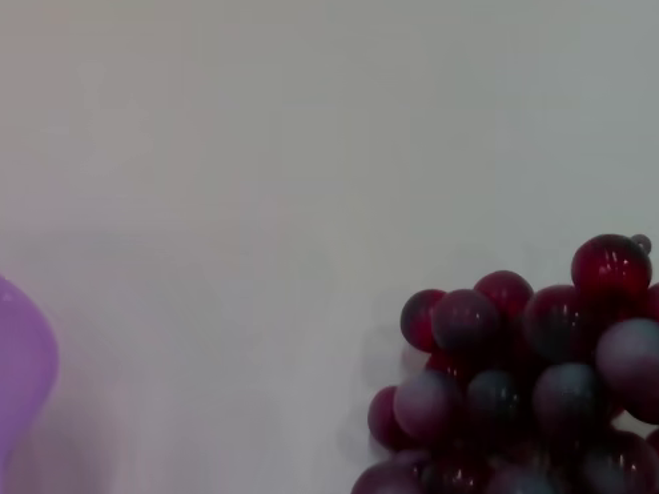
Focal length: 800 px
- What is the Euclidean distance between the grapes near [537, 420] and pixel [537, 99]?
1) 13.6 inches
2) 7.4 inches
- 2) 7.4 inches
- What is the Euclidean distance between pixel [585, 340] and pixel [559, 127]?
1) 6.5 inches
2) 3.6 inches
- 1) 6.5 inches
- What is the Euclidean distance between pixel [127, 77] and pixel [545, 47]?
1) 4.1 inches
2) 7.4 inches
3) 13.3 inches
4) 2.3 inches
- 2) 7.4 inches
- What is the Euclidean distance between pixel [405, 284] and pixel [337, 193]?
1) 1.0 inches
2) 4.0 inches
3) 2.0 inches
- 3) 2.0 inches
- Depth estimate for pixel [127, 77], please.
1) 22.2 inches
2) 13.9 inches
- 2) 13.9 inches
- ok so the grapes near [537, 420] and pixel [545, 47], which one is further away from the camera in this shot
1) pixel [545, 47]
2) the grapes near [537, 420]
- 1) pixel [545, 47]
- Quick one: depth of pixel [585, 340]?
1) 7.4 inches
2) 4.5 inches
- 1) 7.4 inches
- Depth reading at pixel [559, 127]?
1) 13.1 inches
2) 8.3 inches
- 1) 13.1 inches
